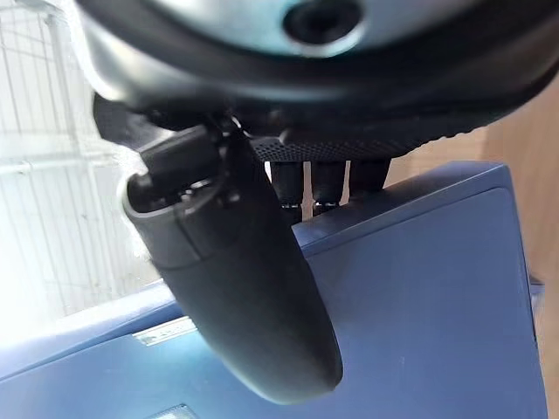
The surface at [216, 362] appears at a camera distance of 4.3in.
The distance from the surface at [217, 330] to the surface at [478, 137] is 25.9in.
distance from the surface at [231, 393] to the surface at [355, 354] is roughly 2.2in
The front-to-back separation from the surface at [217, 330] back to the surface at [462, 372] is 2.3in.
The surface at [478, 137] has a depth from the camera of 21.4in.
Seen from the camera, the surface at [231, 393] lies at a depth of 4.5in.
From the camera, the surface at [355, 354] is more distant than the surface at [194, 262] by 2.3in.
